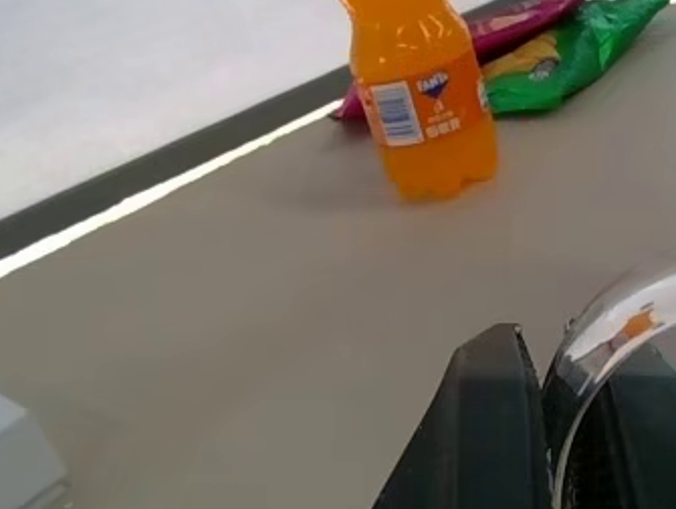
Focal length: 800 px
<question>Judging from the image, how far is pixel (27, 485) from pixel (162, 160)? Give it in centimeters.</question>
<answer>47.7 centimeters</answer>
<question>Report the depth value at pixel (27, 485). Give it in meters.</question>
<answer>0.267 meters</answer>
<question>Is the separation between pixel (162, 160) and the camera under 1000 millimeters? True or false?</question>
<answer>true</answer>
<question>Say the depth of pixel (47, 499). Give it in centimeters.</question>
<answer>27.3 centimeters</answer>
